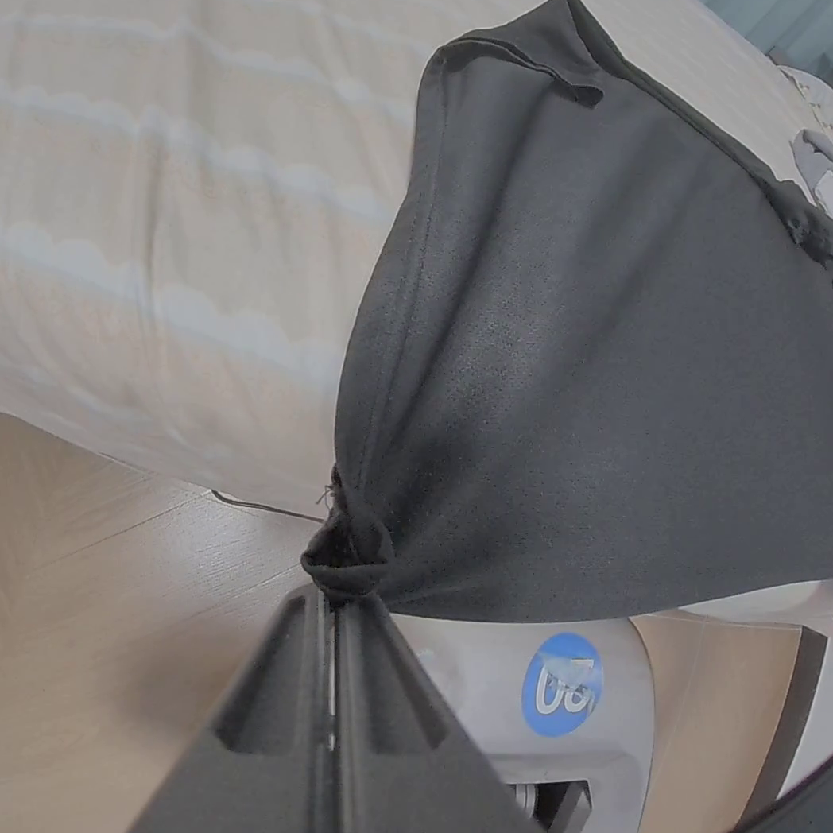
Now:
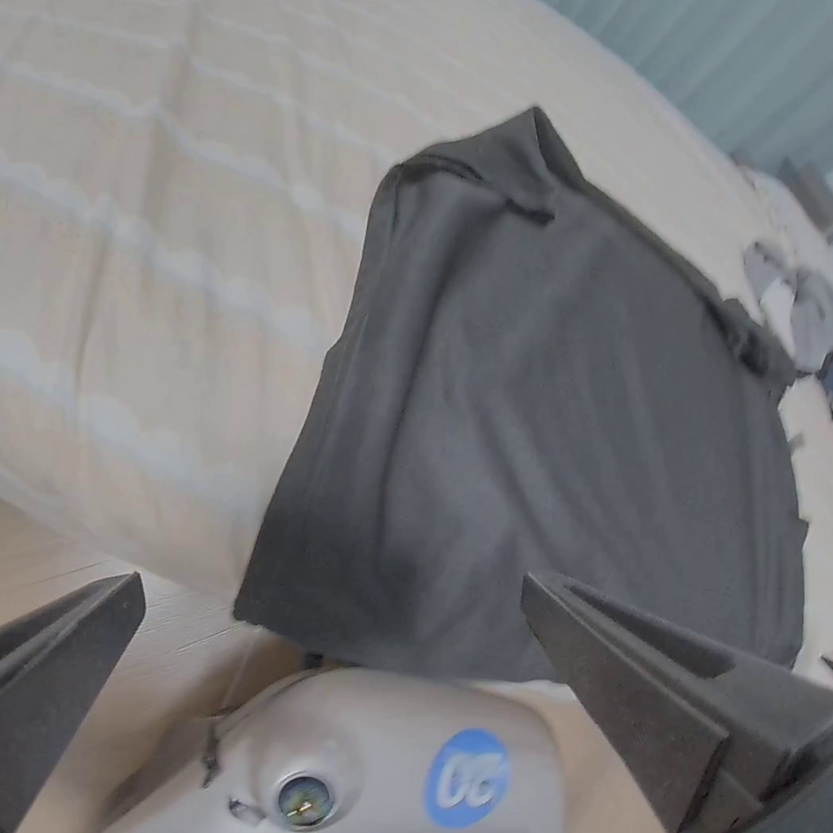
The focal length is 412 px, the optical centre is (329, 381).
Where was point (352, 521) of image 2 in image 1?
[444, 387]
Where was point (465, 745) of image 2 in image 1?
[559, 650]
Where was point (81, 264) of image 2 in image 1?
[137, 171]
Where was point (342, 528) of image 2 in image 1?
[434, 395]
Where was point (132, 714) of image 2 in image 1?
[219, 651]
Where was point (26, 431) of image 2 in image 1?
[101, 335]
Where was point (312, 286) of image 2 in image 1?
[372, 168]
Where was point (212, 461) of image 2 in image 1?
[295, 338]
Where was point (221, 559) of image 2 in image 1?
[312, 443]
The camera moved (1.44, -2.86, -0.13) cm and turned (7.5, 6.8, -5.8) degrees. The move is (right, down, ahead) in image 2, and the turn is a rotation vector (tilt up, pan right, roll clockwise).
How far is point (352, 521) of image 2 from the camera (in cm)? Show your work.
In image 1: (444, 387)
Lens distortion: small
Without the rotation = (444, 387) rotated by (-7.5, -6.8, 5.8) degrees = (390, 450)
Parallax in y = 450 − 521 = -71 px
Pixels from centre = 450 − 381 = 69 px
Depth = (focal length × move down − pixels from centre × move ahead) / parallax = (412 × (-2.86) − 69 × (-0.13)) / (-71) = (-1178.32 − (-8.97)) / (-71) = -1169.35 / (-71) = 16.5 cm
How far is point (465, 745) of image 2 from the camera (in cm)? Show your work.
In image 1: (559, 650)
Lens distortion: too large to triangulate
Depth by eye ≈ 28.1 cm
